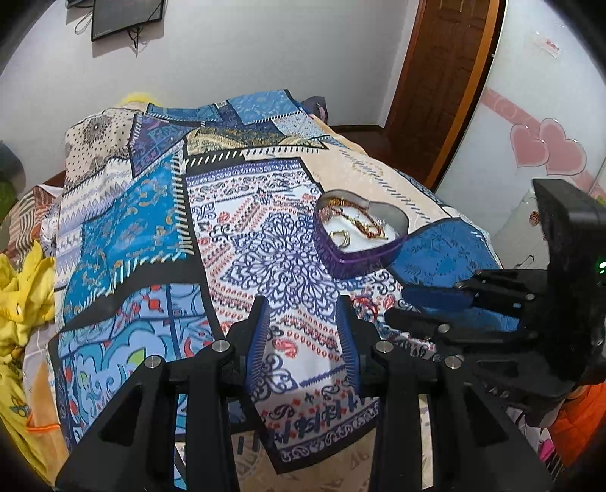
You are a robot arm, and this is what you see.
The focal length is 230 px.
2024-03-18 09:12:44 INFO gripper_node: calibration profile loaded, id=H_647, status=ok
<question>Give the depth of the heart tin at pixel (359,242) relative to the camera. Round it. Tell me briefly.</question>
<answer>It's roughly 22 cm from the lens.</answer>
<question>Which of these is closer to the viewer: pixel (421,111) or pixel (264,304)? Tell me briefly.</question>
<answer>Pixel (264,304) is closer.</answer>
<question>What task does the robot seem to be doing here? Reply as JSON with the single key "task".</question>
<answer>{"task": "handling jewelry with a heart-shaped container"}</answer>
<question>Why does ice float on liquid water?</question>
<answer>Ice floats because water expands as it freezes, making ice less dense than liquid water.</answer>
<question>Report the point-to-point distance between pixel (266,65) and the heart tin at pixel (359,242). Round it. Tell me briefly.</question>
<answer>roughly 147 cm</answer>
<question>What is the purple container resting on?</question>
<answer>It is resting on a patterned patchwork cover spread over the bed.</answer>
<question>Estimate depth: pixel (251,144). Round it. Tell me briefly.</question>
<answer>Around 33 cm.</answer>
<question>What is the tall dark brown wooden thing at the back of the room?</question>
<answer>A door</answer>
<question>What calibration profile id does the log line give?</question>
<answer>H_647</answer>
